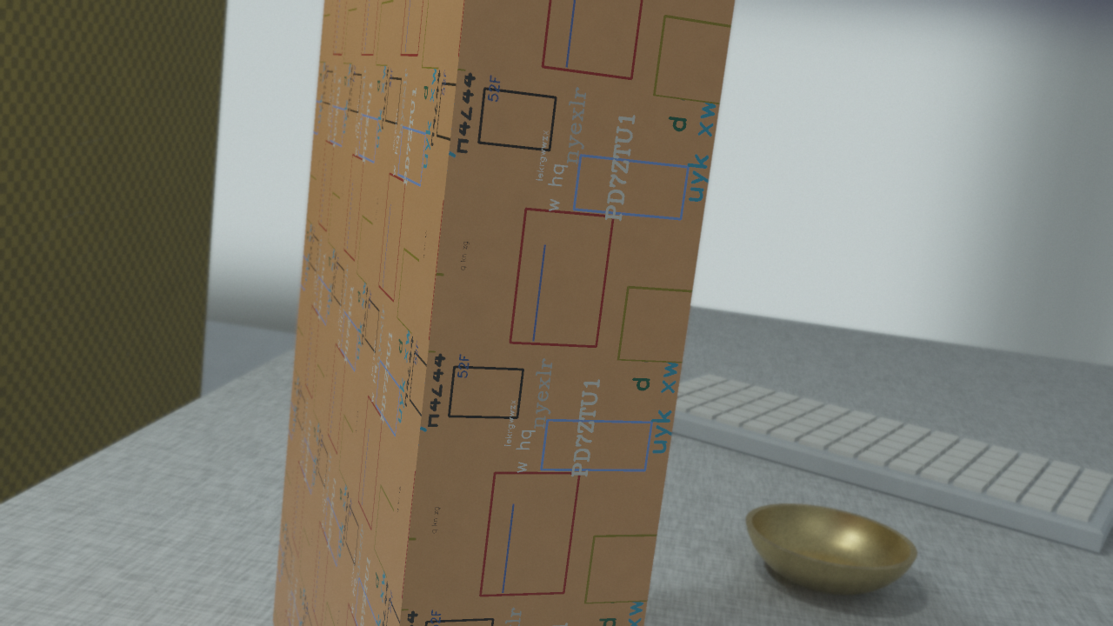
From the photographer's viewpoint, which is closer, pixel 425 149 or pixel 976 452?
pixel 425 149

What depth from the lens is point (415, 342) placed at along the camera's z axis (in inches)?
9.11

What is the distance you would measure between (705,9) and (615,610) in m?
0.128

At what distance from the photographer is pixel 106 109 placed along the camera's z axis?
3.542 feet

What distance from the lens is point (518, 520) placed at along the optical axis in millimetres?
235

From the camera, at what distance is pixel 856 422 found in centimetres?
76.9

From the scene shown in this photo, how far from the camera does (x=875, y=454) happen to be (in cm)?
69.8

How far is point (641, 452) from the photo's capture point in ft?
0.790

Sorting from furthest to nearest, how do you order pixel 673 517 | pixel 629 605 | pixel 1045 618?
pixel 673 517
pixel 1045 618
pixel 629 605

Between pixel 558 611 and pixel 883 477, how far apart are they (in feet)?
1.558

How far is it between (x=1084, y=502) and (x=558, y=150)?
54.4 centimetres

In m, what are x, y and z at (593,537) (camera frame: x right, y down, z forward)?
(0.008, 0.048, 0.241)

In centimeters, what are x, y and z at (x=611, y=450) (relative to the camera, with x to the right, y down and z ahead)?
(1.2, 2.9, 23.8)

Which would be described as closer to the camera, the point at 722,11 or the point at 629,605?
the point at 722,11

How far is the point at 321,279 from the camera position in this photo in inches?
14.09

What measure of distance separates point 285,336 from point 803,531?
14.953 ft

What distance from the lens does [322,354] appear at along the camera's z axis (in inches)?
13.70
